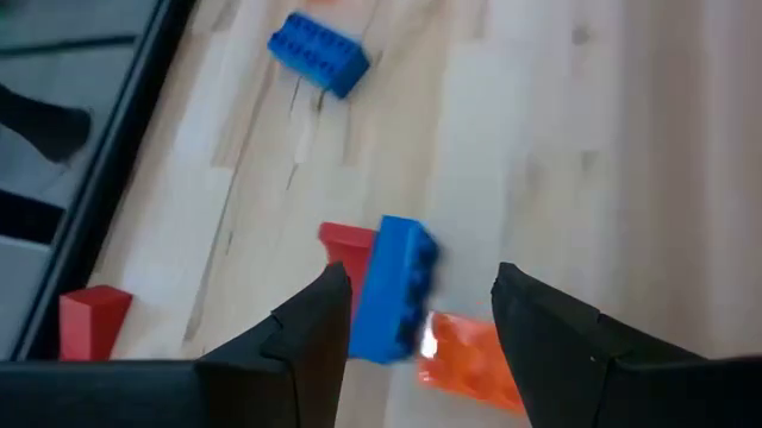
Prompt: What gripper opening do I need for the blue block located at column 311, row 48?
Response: 33 mm

